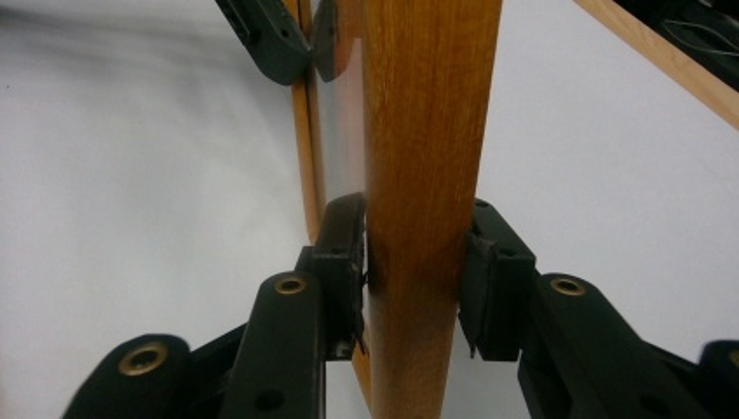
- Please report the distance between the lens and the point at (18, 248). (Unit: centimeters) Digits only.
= 19.3
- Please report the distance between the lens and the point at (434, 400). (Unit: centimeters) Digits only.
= 11.4
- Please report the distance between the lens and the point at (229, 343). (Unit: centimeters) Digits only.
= 7.0
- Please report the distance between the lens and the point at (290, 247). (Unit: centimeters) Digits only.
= 21.2
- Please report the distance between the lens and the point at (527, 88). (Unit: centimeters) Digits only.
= 30.7
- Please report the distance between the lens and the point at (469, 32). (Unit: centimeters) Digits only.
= 6.4
